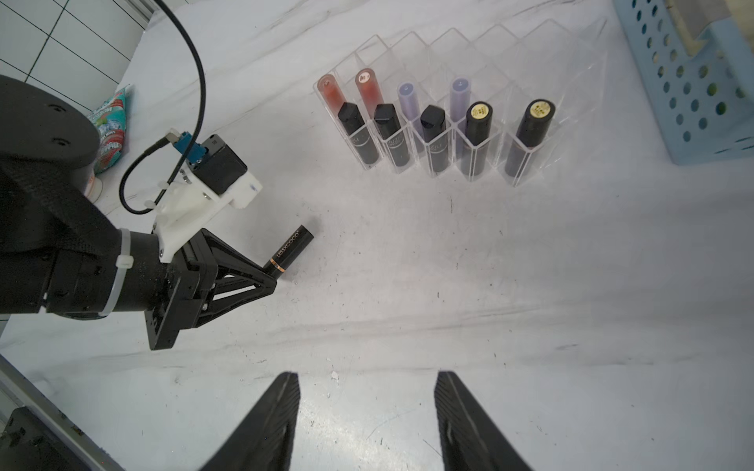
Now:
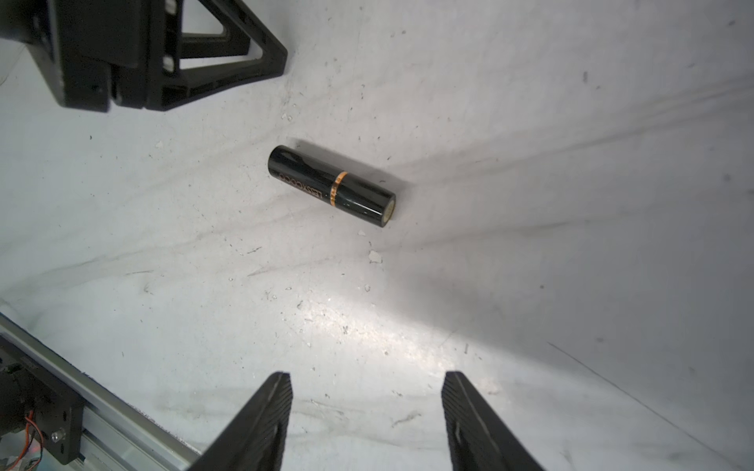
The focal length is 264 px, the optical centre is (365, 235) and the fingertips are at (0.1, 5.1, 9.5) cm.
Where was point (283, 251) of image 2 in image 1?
[280, 364]
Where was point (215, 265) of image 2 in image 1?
[232, 368]
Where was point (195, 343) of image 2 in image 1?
[205, 427]
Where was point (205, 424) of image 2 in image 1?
out of view
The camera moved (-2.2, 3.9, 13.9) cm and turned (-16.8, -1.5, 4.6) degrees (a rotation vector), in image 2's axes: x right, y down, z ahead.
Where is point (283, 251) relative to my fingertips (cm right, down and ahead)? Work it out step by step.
Same point in image 1: (280, 364)
Lens distortion: small, but non-square pixels can throw off triangulation
Depth by eye: about 18.1 cm
Right of the camera = (x - centre x) * depth / focal length = (283 - 365) * 18.1 / 264 = -5.6 cm
Down from the camera = (y - centre y) * depth / focal length = (251 - 235) * 18.1 / 264 = 1.1 cm
From the fingertips = (right, down, depth) - fingertips = (-5.6, 1.1, 18.1) - (0.1, 5.1, 9.5) = (-5.7, -4.0, 8.6) cm
Between the fingers? no
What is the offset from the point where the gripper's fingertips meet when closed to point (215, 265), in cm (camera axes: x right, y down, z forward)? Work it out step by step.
Same point in image 1: (232, 368)
Lens distortion: small
Without the rotation = (232, 368) rotated by (16.8, 1.5, -4.6) degrees = (260, 289)
Disparity in x = 260 - 215 = 45 px
Pixels from centre = 260 - 365 = -105 px
Depth = (focal length * move right - pixels from centre * move ahead) / disparity = (264 * (-2.2) - (-105) * 13.9) / 45 = (-580.8 - (-1459.5)) / 45 = 878.7 / 45 = 19.5 cm
Right of the camera = (x - centre x) * depth / focal length = (215 - 365) * 19.5 / 264 = -11.1 cm
Down from the camera = (y - centre y) * depth / focal length = (265 - 235) * 19.5 / 264 = 2.2 cm
From the fingertips = (right, down, depth) - fingertips = (-11.1, 2.2, 19.5) - (0.1, 5.1, 9.5) = (-11.2, -2.9, 10.0) cm
Between the fingers? no
